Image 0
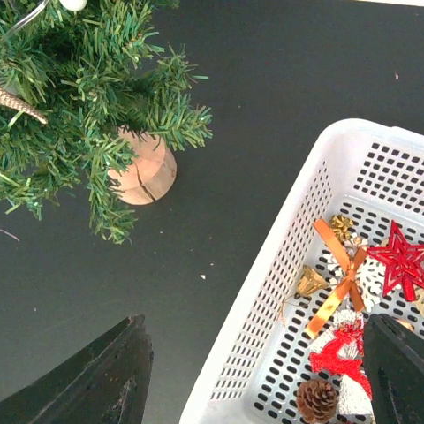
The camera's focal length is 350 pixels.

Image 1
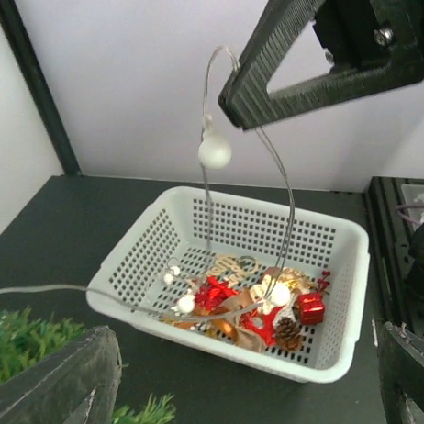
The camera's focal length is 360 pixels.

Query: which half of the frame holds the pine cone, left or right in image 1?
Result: Right.
